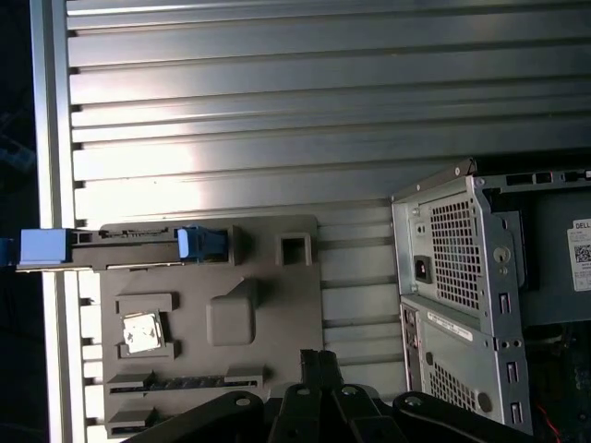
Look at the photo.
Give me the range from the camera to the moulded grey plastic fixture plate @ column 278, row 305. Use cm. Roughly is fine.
That's 37 centimeters.

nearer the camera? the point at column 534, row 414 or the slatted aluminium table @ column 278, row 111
the point at column 534, row 414

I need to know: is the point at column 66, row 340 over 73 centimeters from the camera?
no

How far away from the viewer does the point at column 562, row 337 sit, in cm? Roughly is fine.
Around 35 centimeters.

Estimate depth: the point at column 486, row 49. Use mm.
388 millimeters.

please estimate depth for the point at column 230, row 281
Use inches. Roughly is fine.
Estimated at 14 inches.

